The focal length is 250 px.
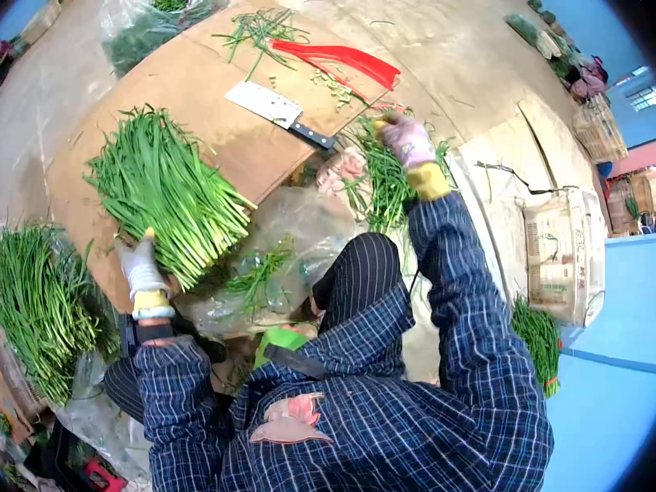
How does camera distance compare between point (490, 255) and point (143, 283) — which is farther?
point (490, 255)

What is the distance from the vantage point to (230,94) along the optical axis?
0.48m

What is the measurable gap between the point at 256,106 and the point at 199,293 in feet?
1.82

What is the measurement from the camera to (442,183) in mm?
340

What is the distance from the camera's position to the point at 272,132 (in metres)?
0.48

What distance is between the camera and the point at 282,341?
1.946ft

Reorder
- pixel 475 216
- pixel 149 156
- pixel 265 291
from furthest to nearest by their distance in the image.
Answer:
pixel 475 216
pixel 265 291
pixel 149 156

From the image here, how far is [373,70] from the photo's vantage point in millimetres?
551

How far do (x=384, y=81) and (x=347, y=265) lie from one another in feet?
1.65

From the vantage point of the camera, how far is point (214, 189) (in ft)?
1.39

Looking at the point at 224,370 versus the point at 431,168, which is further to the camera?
the point at 224,370

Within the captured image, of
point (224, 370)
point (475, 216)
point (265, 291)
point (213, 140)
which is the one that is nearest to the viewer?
point (213, 140)

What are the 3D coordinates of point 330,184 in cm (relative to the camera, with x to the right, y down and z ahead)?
(1.1, -21.4, 85.9)

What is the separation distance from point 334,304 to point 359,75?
55.8 centimetres

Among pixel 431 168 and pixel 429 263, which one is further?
pixel 429 263

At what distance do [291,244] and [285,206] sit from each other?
0.387 ft

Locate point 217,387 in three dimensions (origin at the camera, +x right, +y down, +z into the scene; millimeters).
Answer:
(-389, 509, 733)

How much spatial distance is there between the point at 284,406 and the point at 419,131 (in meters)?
0.45

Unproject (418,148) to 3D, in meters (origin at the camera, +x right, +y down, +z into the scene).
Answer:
(0.139, -0.147, 0.343)

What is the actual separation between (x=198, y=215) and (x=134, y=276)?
15.2 cm

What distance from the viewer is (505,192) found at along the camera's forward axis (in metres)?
1.11

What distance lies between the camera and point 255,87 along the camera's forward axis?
0.49 meters

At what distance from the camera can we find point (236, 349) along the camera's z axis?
768 millimetres
